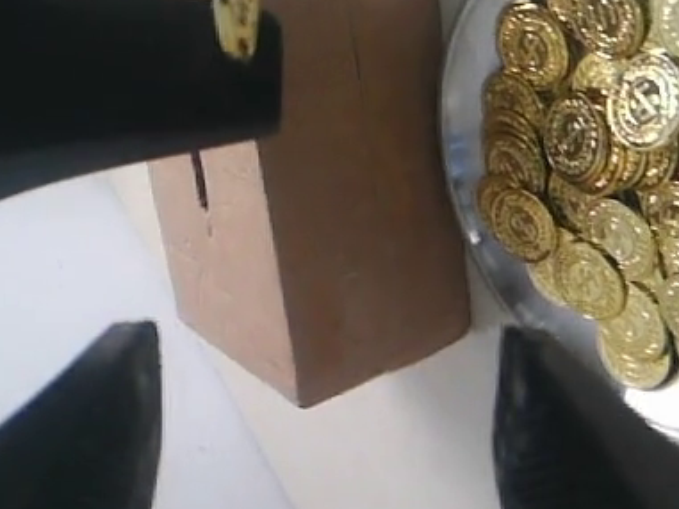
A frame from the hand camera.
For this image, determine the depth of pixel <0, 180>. approx. 14.2 cm
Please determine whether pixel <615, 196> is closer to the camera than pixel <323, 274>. yep
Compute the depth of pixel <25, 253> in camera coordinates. approx. 81.1 cm
